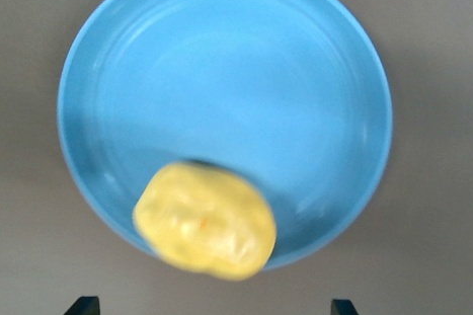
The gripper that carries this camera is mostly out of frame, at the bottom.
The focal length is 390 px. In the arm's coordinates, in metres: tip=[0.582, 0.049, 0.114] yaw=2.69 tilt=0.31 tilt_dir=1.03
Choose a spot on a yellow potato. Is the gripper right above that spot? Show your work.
Yellow potato: pixel (205, 219)
Spot straight below the gripper: (228, 206)
Gap right in the image ≈ -0.014 m
Gap up in the image ≈ -0.006 m
Image right, in the arm's axes = (cos(yaw), sin(yaw)) = (cos(2.69), sin(2.69)) = (-0.900, 0.436)
Image up, in the arm's axes = (-sin(yaw), cos(yaw)) = (-0.436, -0.900)
Move = gap right × image right + gap up × image up = -0.014 × (-0.900, 0.436) + (-0.006) × (-0.436, -0.900) = (0.015, -0.001) m
New position = tip + move = (0.582, 0.049) + (0.015, -0.001) = (0.597, 0.048) m
Distance to move = √(0.015² + (-0.001)²) = 0.015 m
Lined up (within 0.02 m)? 0.015 < 0.02, so yes
